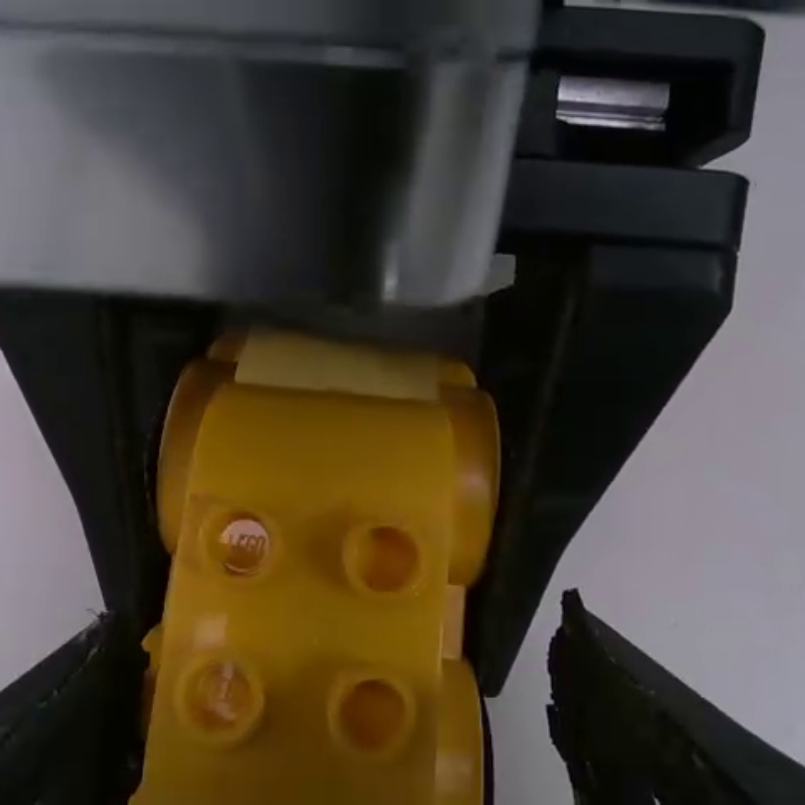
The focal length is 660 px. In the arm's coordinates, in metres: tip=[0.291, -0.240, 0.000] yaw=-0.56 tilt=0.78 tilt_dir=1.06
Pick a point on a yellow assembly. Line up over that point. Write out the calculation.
Yellow assembly: pixel (311, 505)
Spot straight below the gripper: (343, 646)
Gap right in the image: about -0.003 m
Gap up in the image: about 0.017 m
Image right, in the arm's axes = (cos(yaw), sin(yaw)) = (cos(-0.56), sin(-0.56)) = (0.847, -0.531)
Image up, in the arm's axes = (-sin(yaw), cos(yaw)) = (0.531, 0.847)
Move = gap right * image right + gap up * image up = -0.003 * (0.847, -0.531) + 0.017 * (0.531, 0.847) = (0.006, 0.016) m
Goal = tip + move = (0.291, -0.240) + (0.006, 0.016) = (0.297, -0.224) m
Length of the move = sqrt(0.006^2 + 0.016^2) = 0.017 m
Lined up to begin with (within 0.02 m)? 0.017 < 0.02, so yes
